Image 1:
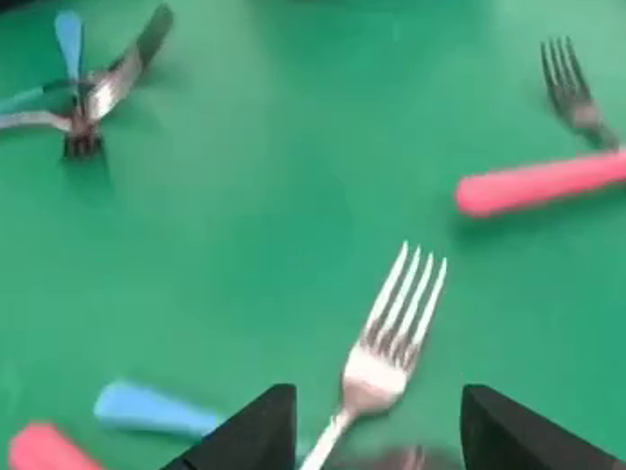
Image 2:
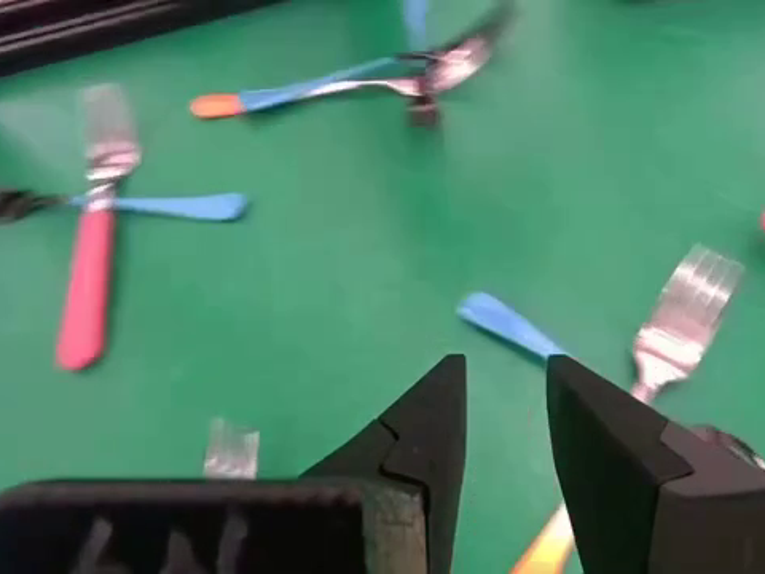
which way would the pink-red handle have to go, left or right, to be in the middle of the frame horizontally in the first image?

left

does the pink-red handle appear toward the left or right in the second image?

left

